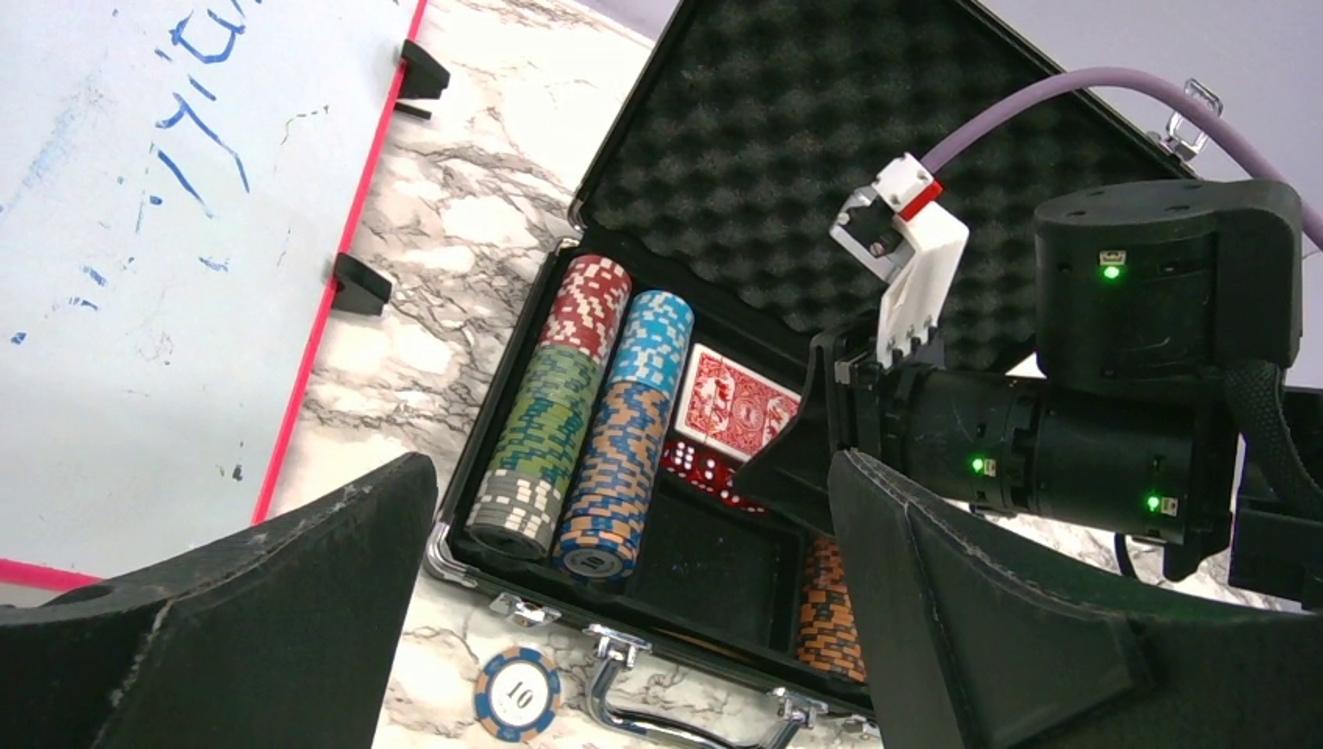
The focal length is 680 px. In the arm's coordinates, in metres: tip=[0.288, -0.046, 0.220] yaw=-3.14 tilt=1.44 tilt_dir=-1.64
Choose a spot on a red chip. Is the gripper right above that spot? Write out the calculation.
Red chip: at (590, 300)
Going straight down, the gripper lands at: (439, 636)
Offset right in the image: about 0.042 m
Offset up in the image: about 0.170 m
Image right, in the arm's axes = (cos(yaw), sin(yaw)) = (cos(-3.14), sin(-3.14)) = (-1.000, -0.002)
Image up, in the arm's axes = (-sin(yaw), cos(yaw)) = (0.002, -1.000)
Move = offset right * image right + offset up * image up = 0.042 * (-1.000, -0.002) + 0.170 * (0.002, -1.000) = (-0.042, -0.170) m
Goal = tip + move = (0.288, -0.046) + (-0.042, -0.170) = (0.246, -0.216) m
Distance to move = sqrt((-0.042)^2 + (-0.170)^2) = 0.175 m
Lined up (within 0.02 m)? 0.175 >= 0.02, so no
